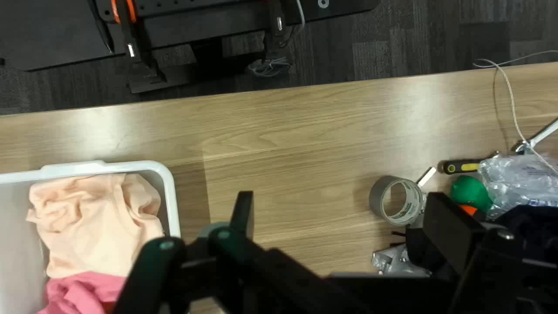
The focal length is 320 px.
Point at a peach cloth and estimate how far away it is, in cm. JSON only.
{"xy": [93, 213], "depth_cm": 44.8}
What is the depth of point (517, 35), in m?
1.489
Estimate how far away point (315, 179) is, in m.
0.614
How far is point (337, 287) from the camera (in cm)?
8.0
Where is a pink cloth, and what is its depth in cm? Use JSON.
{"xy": [82, 293], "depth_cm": 53.7}
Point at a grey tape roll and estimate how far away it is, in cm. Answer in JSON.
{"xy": [403, 217], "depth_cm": 60.8}
